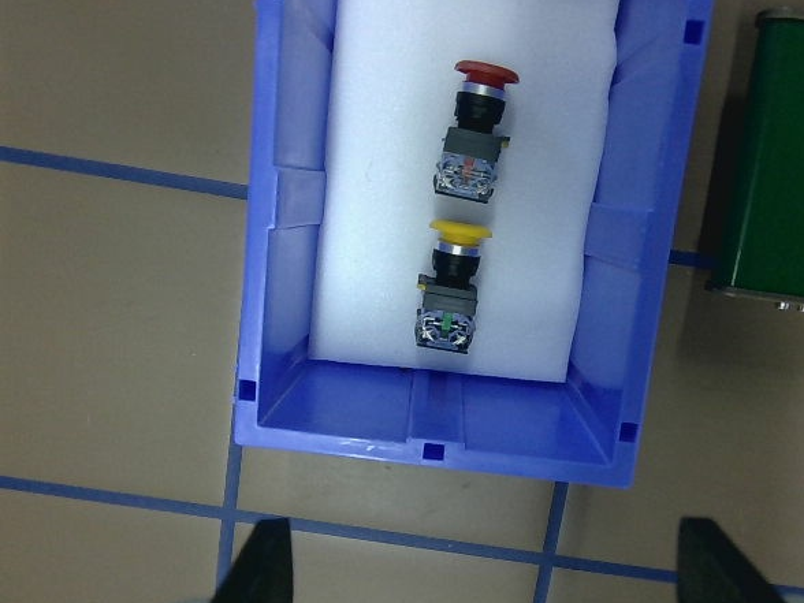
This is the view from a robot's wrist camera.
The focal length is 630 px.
Suppose another picture is butted against this photo's right edge. Is the blue bin @ <572, 430> nearer that shared border than the opposite edge?
Answer:
yes
Sliding the camera sideways to get the blue bin @ <572, 430> out of the shot quickest, which way should it move, right or left?
Answer:
left
